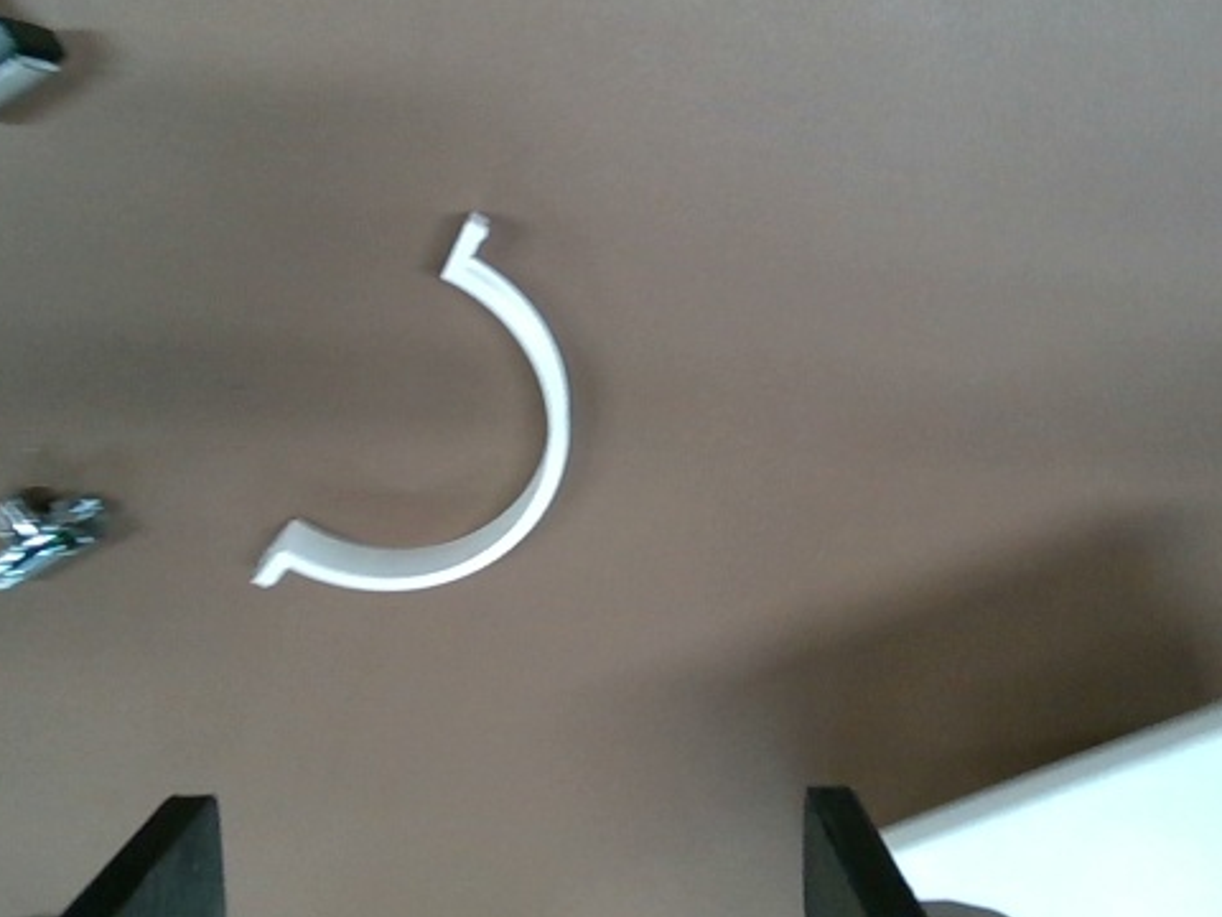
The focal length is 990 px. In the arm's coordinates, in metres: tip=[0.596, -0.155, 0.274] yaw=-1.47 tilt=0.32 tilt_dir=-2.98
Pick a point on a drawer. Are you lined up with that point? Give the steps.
Drawer: at (1210, 813)
Spot straight below the gripper: (540, 329)
Gap right in the picture ≈ 0.238 m
Gap up in the picture ≈ -0.147 m
Picture right, in the arm's axes = (cos(yaw), sin(yaw)) = (cos(-1.47), sin(-1.47)) = (0.101, -0.995)
Picture up, in the arm's axes = (-sin(yaw), cos(yaw)) = (0.995, 0.101)
Move = gap right × picture right + gap up × picture up = 0.238 × (0.101, -0.995) + (-0.147) × (0.995, 0.101) = (-0.122, -0.252) m
Target = tip + move = (0.596, -0.155) + (-0.122, -0.252) = (0.474, -0.407) m
Length of the move = √((-0.122)² + (-0.252)²) = 0.280 m
Lined up (within 0.02 m)? 0.280 ≥ 0.02, so no
